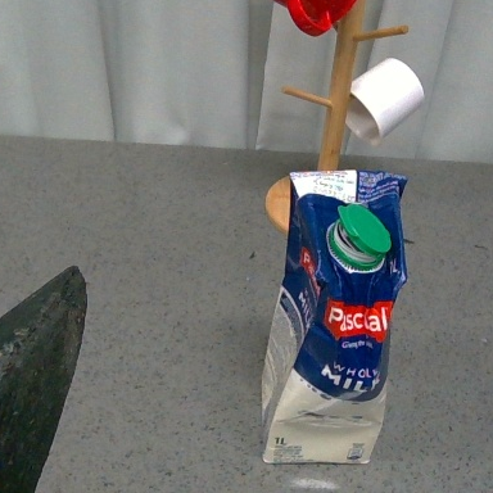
Query: State the lateral offset of the milk with respect to the gripper tips.
Result: 3.5cm to the right
Query: Along the approach direction, how far must the gripper still advance to reach the milk?
Result: about 10.8cm
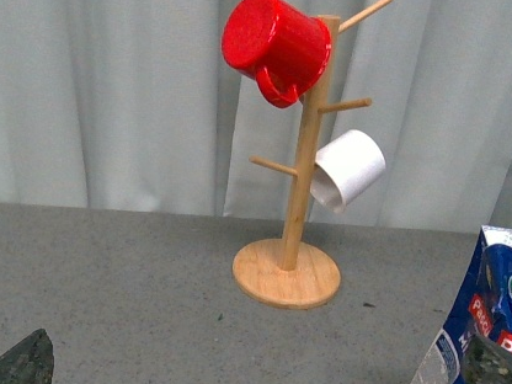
Query: State the lateral offset of the milk at <499, 362> with respect to the gripper tips.
Result: 4.3cm to the right
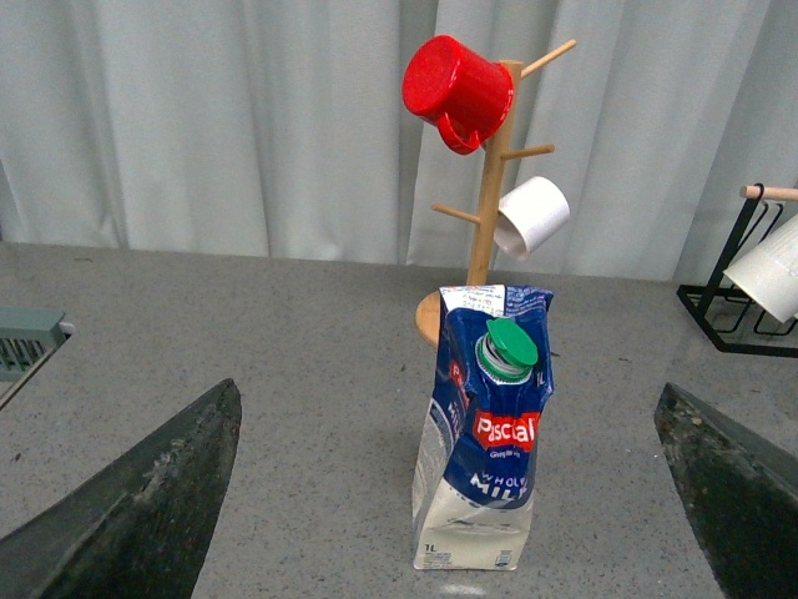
Query: State the lateral offset of the red mug at <456, 89> with respect to the gripper tips.
Result: 3.7cm to the right
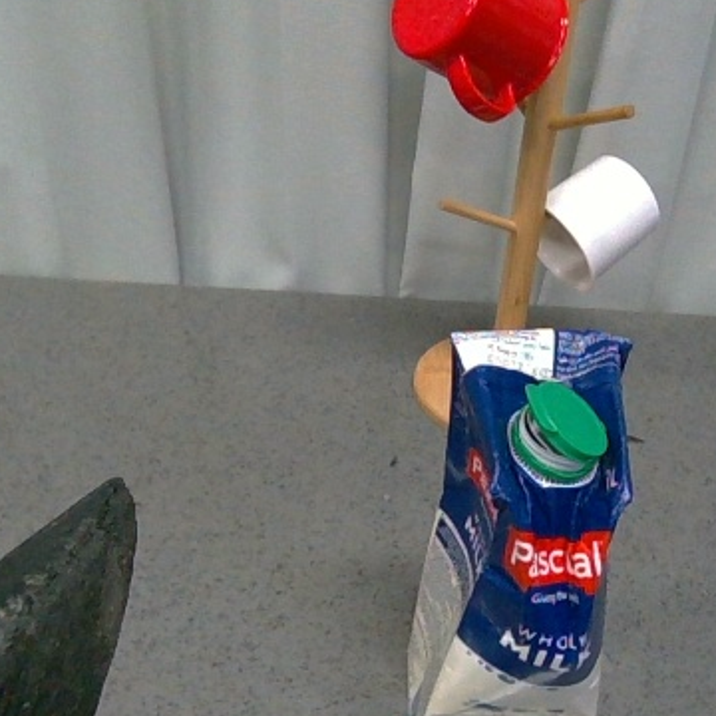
Query: State the lateral offset of the milk with respect to the gripper tips.
Result: 3.4cm to the right
